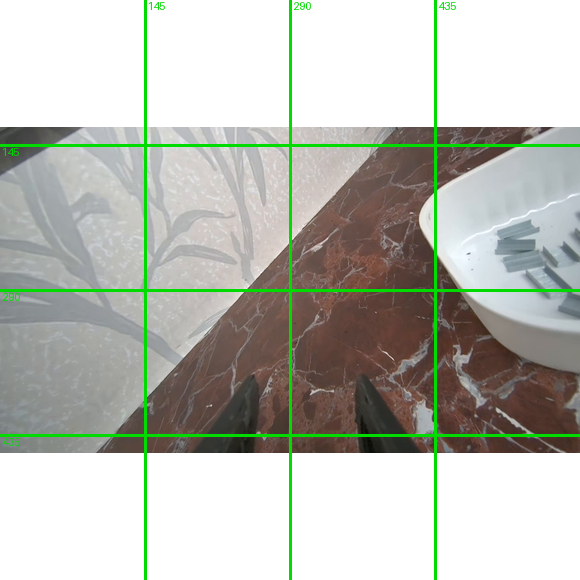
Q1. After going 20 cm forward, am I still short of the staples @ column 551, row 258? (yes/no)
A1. No.

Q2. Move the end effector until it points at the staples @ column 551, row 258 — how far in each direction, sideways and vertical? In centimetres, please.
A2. Right: 20.0 cm, up: 1.1 cm.

